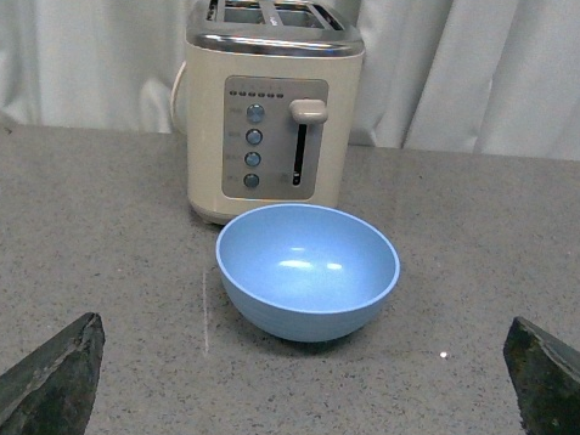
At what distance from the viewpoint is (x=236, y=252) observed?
38.9 cm

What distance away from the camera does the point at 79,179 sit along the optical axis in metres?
0.558

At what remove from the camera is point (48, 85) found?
65.5 cm

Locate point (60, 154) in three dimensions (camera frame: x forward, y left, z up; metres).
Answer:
(0.614, 0.299, 0.082)

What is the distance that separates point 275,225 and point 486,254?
0.225m

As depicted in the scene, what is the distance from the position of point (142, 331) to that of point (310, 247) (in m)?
0.162

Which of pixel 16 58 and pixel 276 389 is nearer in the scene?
pixel 276 389

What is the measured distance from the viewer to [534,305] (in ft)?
1.419

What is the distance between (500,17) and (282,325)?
19.92 inches

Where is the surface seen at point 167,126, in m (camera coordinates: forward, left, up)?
(0.704, 0.180, 0.132)

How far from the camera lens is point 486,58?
649 millimetres

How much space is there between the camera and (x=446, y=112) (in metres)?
0.690

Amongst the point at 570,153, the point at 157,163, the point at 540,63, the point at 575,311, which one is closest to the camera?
the point at 575,311

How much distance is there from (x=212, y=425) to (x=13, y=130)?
57.3cm

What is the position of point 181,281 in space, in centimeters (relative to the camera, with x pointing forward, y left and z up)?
(41.1, 9.3, -5.5)

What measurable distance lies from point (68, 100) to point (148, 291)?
0.404 m

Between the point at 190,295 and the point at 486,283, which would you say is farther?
the point at 486,283

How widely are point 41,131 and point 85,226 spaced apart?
28.5 cm

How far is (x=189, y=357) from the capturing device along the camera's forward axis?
0.337 meters

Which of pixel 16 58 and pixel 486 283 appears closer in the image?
pixel 486 283

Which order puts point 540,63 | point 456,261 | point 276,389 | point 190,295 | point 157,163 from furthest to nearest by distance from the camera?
1. point 540,63
2. point 157,163
3. point 456,261
4. point 190,295
5. point 276,389

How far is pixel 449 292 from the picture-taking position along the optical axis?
1.434 ft

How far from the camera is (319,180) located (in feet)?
1.507
